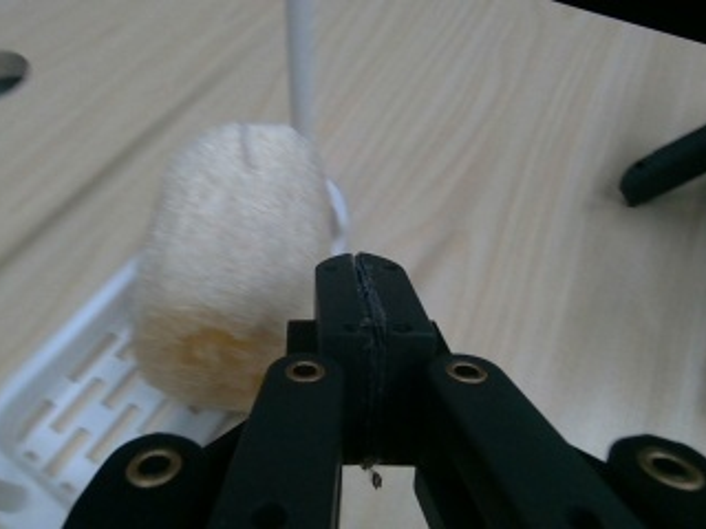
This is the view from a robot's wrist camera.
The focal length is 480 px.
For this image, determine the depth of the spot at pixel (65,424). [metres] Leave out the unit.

0.163

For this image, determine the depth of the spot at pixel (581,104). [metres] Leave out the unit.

0.280

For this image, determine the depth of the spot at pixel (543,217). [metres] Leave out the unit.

0.234

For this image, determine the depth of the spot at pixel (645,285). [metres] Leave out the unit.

0.217

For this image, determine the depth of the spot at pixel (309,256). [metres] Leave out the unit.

0.148

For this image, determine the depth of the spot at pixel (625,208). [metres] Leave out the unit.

0.240

